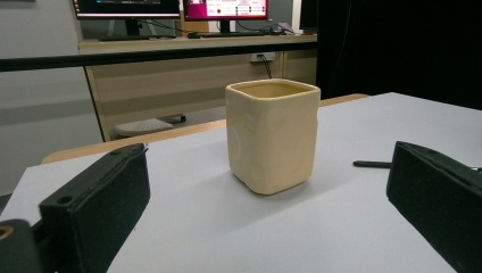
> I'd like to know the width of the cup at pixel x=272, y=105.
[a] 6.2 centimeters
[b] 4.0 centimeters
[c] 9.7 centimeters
c
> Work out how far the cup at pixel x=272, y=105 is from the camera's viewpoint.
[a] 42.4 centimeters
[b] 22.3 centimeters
b
